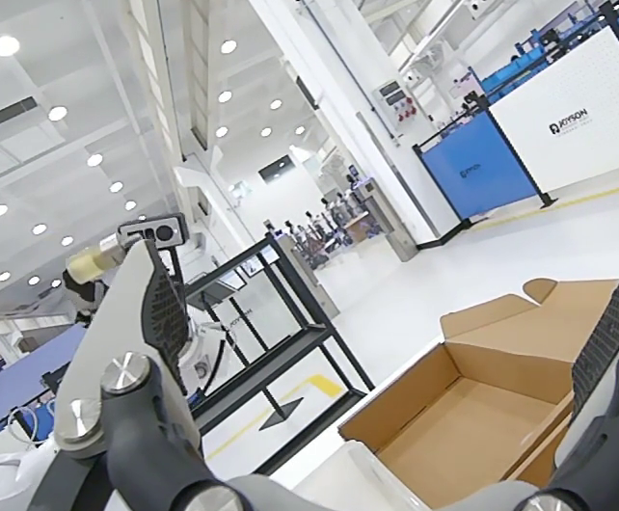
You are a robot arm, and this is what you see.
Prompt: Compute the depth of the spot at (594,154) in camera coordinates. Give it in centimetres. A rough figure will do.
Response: 270 centimetres

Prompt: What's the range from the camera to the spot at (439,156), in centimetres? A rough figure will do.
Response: 360 centimetres

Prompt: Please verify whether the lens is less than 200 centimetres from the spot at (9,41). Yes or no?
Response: no

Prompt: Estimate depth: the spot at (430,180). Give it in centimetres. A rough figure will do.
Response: 344 centimetres

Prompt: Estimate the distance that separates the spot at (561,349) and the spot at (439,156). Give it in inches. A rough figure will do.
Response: 129 inches

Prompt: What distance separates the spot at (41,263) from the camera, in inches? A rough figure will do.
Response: 251 inches

